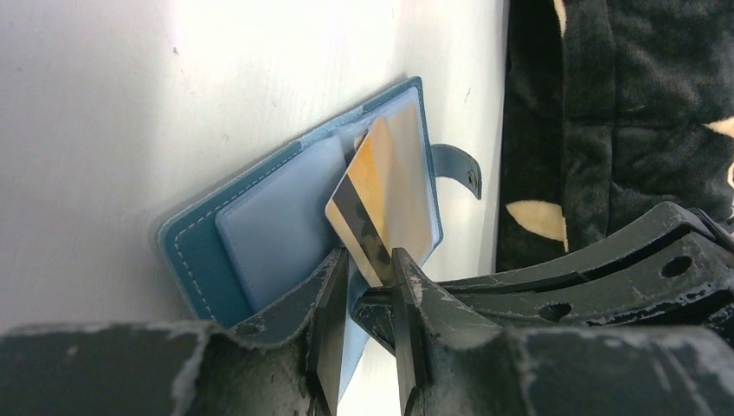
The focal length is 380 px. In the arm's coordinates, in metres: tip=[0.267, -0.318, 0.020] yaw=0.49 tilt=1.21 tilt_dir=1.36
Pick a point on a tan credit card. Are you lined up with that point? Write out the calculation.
Tan credit card: pixel (376, 207)
Where the gripper would land if lowered straight down: (367, 255)
Offset right in the picture ≈ 0.017 m
Offset up in the picture ≈ 0.018 m
Picture right, in the arm's axes = (cos(yaw), sin(yaw)) = (cos(0.49), sin(0.49)) = (0.882, 0.471)
Picture up, in the arm's axes = (-sin(yaw), cos(yaw)) = (-0.471, 0.882)
Move = offset right × picture right + offset up × picture up = 0.017 × (0.882, 0.471) + 0.018 × (-0.471, 0.882) = (0.007, 0.024) m
New position = tip + move = (0.267, -0.318) + (0.007, 0.024) = (0.274, -0.294) m
Distance to move = √(0.007² + 0.024²) = 0.025 m
Lined up (within 0.02 m)? 0.025 ≥ 0.02, so no
